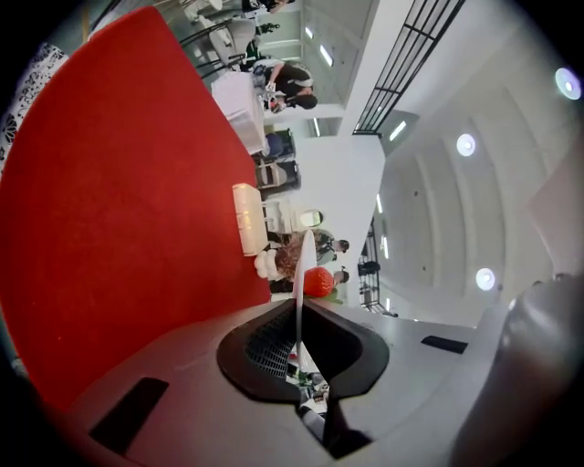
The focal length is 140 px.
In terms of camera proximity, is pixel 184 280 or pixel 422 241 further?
pixel 422 241

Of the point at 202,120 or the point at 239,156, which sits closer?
the point at 202,120

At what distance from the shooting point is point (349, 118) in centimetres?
266.6

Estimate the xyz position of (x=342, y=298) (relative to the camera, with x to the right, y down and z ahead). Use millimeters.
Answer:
(1725, 2448, 4640)

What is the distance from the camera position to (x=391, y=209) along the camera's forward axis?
5.42m

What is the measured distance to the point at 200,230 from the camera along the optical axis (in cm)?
22.8

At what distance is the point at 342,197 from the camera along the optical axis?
3.30 m

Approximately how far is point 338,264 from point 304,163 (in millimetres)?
2676

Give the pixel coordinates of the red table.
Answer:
[119, 181]

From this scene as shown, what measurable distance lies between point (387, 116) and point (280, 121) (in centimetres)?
287.4

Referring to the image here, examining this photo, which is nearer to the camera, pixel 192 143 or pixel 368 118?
pixel 192 143

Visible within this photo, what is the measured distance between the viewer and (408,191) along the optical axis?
4.46 meters

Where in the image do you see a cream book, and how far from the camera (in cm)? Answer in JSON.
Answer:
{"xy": [245, 219], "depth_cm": 39.0}

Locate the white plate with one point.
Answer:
(306, 248)

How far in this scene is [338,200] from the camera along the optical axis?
129.83 inches

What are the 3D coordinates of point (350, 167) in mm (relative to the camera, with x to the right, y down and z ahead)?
(1454, -1706, 3305)

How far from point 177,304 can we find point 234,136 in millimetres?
513

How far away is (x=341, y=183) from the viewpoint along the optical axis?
3.30 metres

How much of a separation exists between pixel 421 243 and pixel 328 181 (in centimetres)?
451.9

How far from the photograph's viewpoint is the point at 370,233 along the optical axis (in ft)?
16.81
